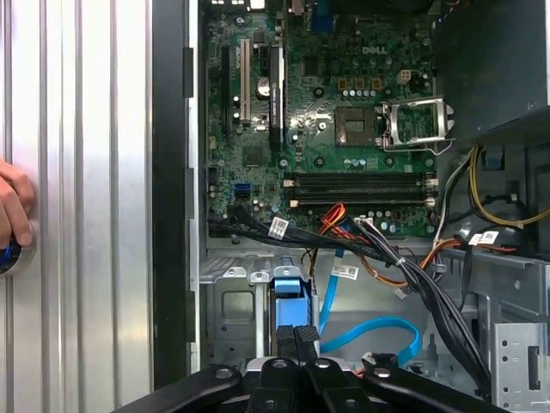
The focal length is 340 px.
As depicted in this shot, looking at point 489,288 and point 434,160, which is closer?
point 489,288

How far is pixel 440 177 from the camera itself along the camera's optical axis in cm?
37.7

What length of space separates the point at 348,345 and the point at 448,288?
0.12m

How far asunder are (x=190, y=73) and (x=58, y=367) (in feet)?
1.20

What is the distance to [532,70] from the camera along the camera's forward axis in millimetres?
244

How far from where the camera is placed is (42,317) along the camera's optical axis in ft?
1.25

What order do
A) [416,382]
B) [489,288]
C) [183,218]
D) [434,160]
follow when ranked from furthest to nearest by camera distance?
1. [434,160]
2. [489,288]
3. [183,218]
4. [416,382]

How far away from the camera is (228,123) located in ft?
1.19

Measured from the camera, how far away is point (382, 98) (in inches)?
14.54

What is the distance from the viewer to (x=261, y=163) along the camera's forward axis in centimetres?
36.6

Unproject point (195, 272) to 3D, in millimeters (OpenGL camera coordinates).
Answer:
(-48, -39, -214)

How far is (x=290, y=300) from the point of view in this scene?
0.736 ft

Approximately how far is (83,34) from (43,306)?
31.4cm

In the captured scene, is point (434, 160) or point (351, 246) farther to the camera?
point (434, 160)

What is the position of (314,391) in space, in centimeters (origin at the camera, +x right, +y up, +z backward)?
(1.2, -5.5, -10.3)

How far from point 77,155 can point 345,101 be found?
1.004ft

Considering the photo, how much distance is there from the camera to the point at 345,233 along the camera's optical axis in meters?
0.31

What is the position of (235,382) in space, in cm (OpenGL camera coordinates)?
(-1.1, -5.3, -10.4)

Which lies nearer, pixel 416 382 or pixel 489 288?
pixel 416 382

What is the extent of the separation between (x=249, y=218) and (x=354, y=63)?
0.21m

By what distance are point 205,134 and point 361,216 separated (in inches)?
7.30

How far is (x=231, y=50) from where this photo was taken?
1.206 ft

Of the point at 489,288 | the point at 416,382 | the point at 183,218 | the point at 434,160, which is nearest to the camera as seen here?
the point at 416,382
